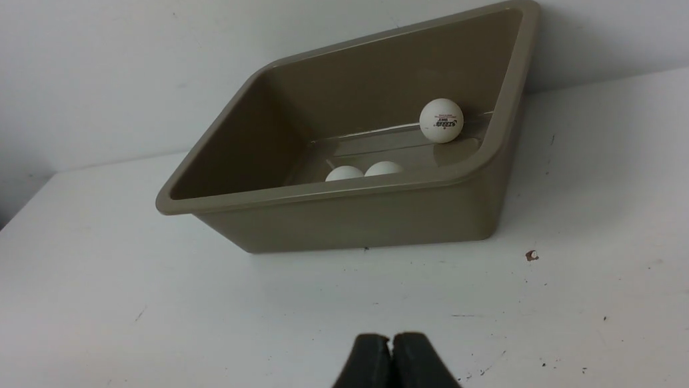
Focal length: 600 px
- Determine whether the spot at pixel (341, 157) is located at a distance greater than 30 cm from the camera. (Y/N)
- Y
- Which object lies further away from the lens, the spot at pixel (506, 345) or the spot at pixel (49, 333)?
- the spot at pixel (49, 333)
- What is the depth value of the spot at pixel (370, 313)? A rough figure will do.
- 44 cm
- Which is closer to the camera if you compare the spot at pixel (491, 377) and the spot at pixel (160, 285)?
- the spot at pixel (491, 377)
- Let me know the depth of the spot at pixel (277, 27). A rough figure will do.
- 61 cm
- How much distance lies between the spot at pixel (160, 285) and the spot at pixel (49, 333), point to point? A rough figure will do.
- 13 cm
